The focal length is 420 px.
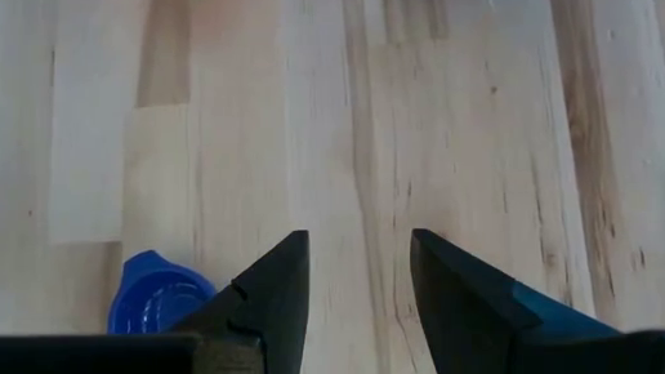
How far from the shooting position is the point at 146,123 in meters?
0.217

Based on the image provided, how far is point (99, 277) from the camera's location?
21.1 cm

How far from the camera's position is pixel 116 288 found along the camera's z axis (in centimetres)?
21.0

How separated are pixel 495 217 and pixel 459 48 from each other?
0.082 meters

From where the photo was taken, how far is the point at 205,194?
20.9cm

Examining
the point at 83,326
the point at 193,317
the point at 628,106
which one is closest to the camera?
the point at 193,317

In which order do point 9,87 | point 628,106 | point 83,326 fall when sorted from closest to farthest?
point 628,106, point 83,326, point 9,87

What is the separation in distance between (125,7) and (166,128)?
3.02 inches

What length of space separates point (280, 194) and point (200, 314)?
142 millimetres

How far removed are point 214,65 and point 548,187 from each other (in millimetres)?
173

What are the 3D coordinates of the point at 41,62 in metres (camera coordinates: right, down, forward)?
(-0.166, -0.071, 0.231)

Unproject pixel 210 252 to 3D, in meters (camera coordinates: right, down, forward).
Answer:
(-0.060, 0.032, 0.205)

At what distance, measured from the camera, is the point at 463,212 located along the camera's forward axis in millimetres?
192

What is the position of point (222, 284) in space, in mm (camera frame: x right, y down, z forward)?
(-53, 47, 203)

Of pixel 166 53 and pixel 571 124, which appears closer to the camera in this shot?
pixel 571 124

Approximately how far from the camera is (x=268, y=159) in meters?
0.206

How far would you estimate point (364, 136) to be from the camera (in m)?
0.201

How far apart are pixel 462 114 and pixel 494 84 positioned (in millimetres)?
21

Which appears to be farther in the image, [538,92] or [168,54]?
[168,54]

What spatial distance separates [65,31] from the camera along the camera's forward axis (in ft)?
0.758

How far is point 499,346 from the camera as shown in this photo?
2.54 inches

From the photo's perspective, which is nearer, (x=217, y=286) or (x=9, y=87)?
(x=217, y=286)

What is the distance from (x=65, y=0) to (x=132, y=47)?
0.055 metres
